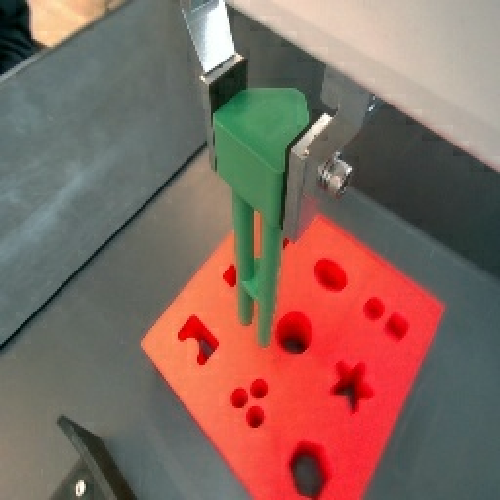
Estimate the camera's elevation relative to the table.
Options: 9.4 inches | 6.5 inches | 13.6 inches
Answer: 13.6 inches
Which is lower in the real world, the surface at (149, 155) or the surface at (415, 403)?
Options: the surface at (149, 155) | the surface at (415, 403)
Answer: the surface at (415, 403)
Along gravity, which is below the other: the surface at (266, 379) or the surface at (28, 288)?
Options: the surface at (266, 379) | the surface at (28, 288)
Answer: the surface at (28, 288)
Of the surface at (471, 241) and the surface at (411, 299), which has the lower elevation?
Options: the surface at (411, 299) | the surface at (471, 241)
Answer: the surface at (471, 241)
